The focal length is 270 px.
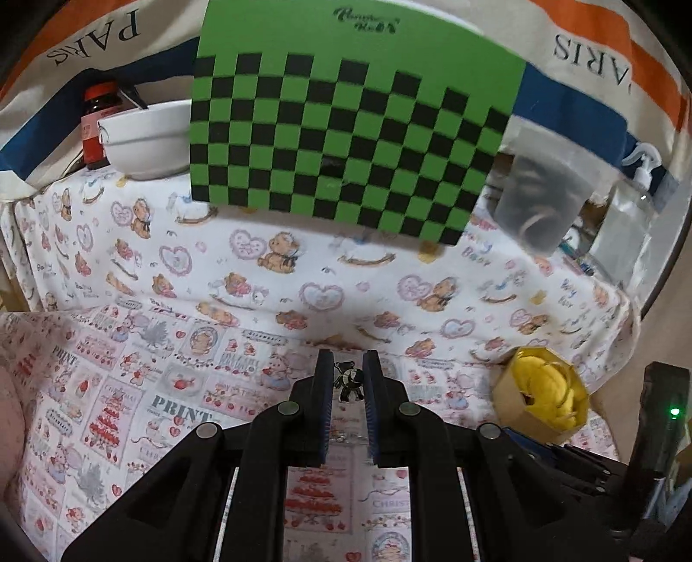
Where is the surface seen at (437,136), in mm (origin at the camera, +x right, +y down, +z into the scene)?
(48, -78, 115)

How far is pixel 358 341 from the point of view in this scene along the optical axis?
0.822 feet

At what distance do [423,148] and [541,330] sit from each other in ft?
0.816

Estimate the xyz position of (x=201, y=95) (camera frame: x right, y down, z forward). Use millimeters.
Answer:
(-76, -103, 98)

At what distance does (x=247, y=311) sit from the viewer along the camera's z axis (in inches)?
9.14

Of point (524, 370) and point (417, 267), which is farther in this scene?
point (524, 370)

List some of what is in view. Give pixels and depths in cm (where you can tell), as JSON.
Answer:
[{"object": "clear plastic cup", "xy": [541, 202]}, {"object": "white bowl", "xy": [145, 142], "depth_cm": 12.4}, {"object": "red-capped bottle", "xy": [91, 125]}, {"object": "pump bottle", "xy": [631, 212]}]

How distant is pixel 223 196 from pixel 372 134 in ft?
0.301

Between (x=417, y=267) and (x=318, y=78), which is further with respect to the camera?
(x=417, y=267)

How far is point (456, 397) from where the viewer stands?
0.232 metres

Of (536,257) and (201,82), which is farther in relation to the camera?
(536,257)

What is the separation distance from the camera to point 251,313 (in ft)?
0.770

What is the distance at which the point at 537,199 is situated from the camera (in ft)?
0.580

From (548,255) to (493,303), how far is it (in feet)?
0.259

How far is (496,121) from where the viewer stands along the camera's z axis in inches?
4.09

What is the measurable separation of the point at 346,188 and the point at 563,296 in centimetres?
23.6

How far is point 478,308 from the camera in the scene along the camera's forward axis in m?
0.220

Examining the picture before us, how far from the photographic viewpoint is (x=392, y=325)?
0.233 meters
